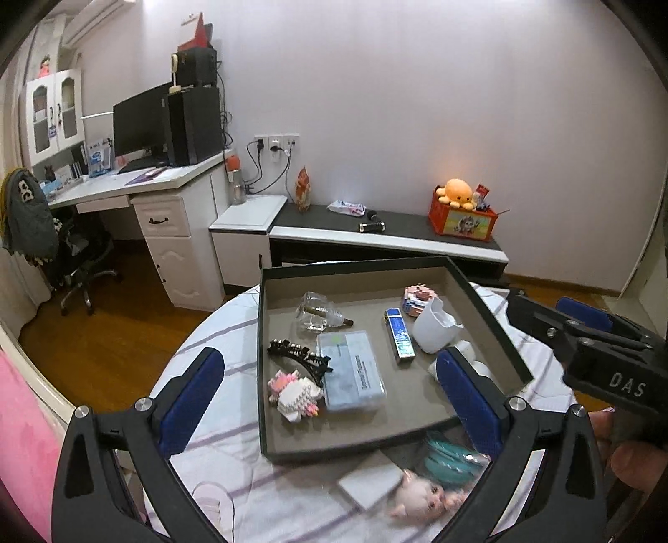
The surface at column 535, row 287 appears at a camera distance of 58.3 inches.
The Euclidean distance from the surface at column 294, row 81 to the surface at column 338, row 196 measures 26.1 inches.
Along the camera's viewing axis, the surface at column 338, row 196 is 52.5 inches out.
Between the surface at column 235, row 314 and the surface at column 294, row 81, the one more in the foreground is the surface at column 235, row 314.
